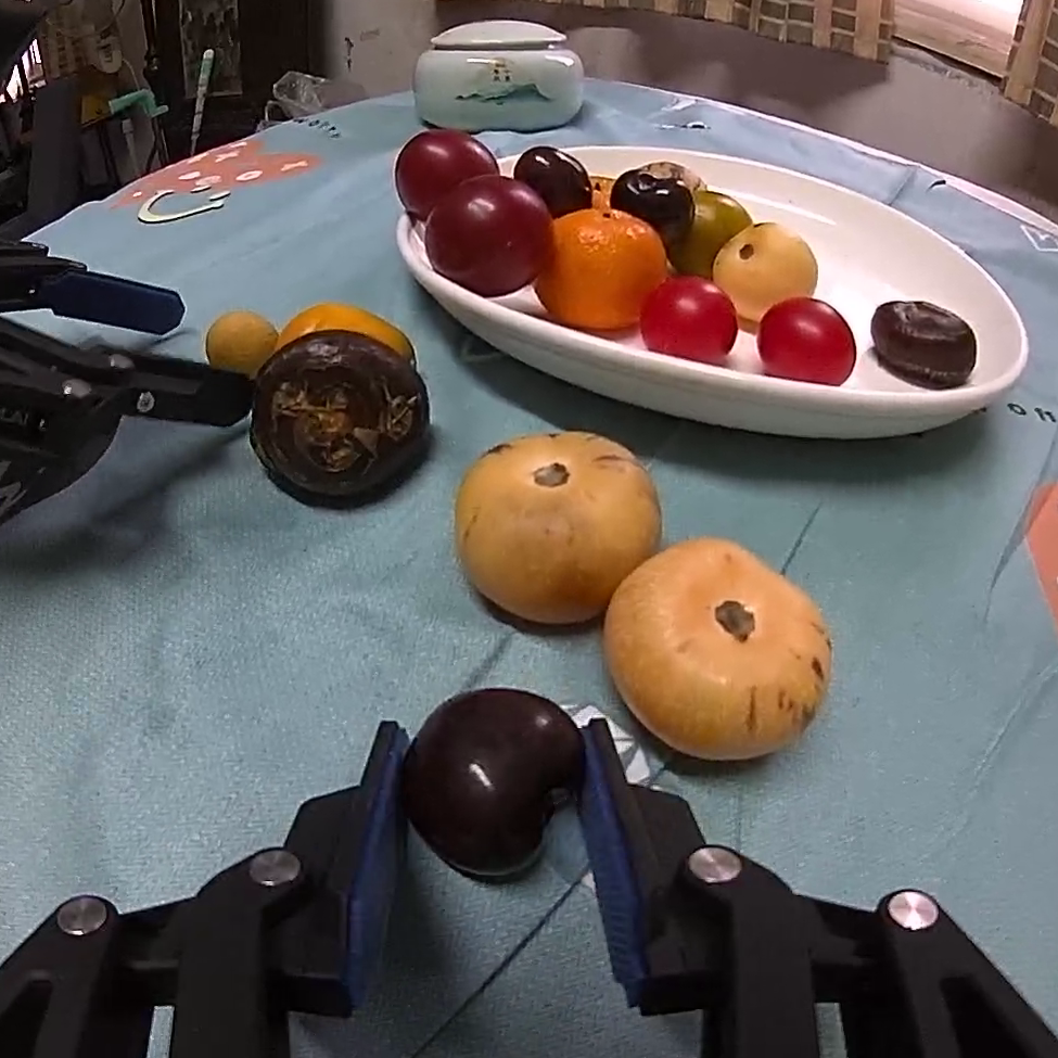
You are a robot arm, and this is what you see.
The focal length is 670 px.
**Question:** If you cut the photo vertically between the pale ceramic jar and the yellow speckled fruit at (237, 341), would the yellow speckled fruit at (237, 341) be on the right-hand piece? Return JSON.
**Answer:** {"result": "no"}

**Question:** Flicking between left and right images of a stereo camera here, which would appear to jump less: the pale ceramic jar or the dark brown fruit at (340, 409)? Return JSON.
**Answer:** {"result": "the pale ceramic jar"}

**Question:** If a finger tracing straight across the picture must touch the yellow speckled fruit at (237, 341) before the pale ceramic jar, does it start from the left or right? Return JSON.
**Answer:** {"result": "left"}

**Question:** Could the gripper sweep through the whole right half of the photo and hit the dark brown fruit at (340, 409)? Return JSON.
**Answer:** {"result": "no"}

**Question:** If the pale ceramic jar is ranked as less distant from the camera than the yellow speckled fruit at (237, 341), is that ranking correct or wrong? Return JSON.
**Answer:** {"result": "wrong"}

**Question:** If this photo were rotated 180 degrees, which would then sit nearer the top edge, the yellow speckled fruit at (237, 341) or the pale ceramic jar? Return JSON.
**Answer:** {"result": "the yellow speckled fruit"}

